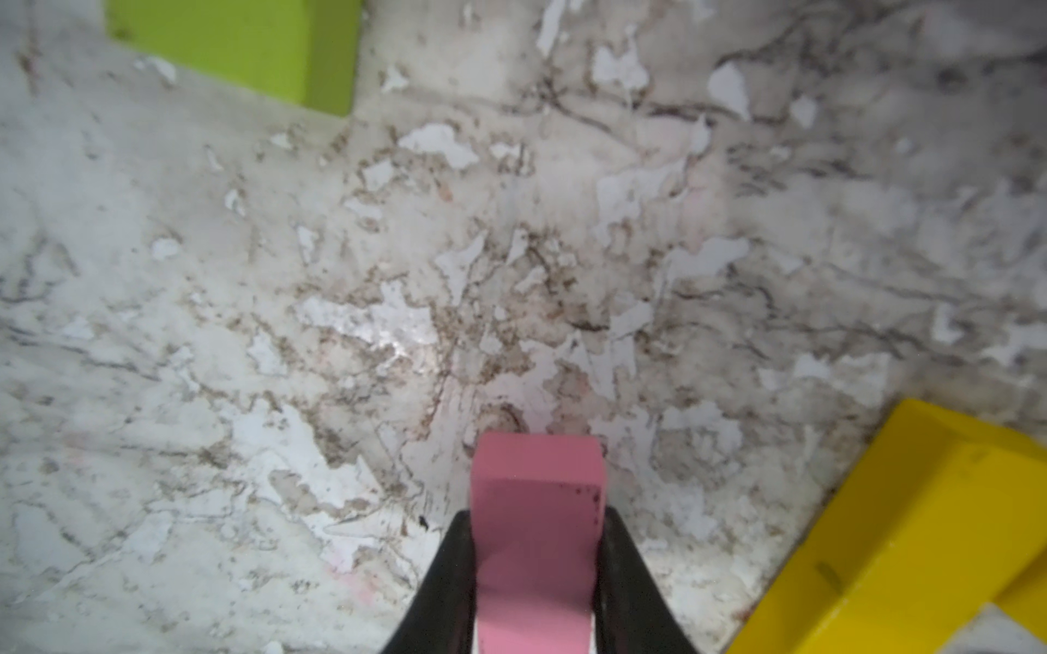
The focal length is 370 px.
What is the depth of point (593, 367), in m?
0.08
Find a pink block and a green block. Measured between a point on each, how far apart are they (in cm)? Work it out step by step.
Pink block: at (540, 478), depth ≈ 7.5 cm
Green block: at (278, 46), depth ≈ 5.4 cm
Gap across the image ≈ 7.8 cm
Depth gap = 7.5 − 5.4 = 2.1 cm
Straight-line distance = √(gap across the image² + depth gap²) = √(7.8² + 2.1²) = 8.1 cm
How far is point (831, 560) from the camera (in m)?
0.09
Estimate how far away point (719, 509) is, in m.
0.09
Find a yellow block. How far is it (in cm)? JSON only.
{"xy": [928, 530], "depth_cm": 7.4}
